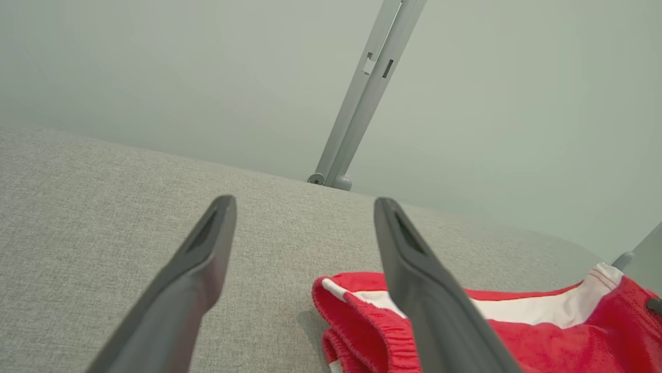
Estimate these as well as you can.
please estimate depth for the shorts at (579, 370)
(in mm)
About 283 millimeters

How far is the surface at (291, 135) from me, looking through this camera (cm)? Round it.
About 69 centimeters

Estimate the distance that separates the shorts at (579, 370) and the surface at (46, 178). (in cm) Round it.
About 45 centimeters

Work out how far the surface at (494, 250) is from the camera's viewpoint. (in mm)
About 453 millimeters

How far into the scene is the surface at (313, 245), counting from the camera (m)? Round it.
About 0.31 meters

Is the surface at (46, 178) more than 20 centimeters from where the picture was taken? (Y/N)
Y

